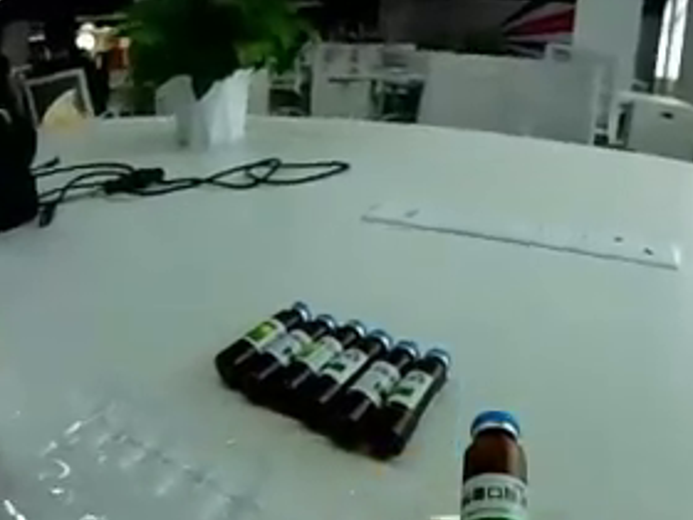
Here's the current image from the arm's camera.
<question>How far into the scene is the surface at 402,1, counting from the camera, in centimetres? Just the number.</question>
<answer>553.4</answer>
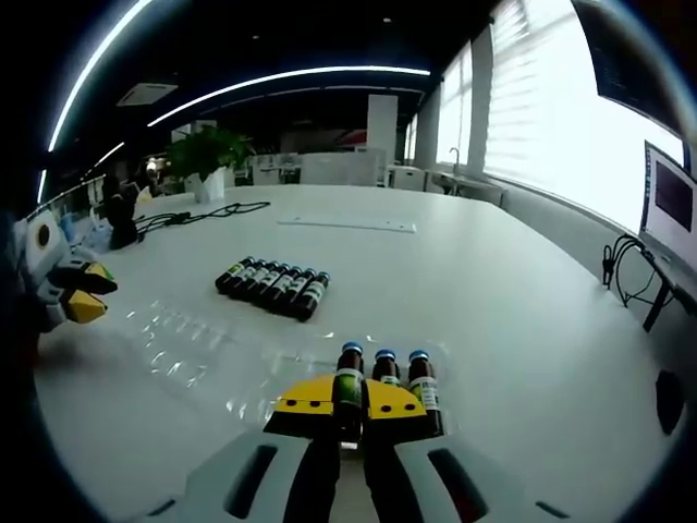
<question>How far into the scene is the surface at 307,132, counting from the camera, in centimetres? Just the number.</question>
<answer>488.3</answer>
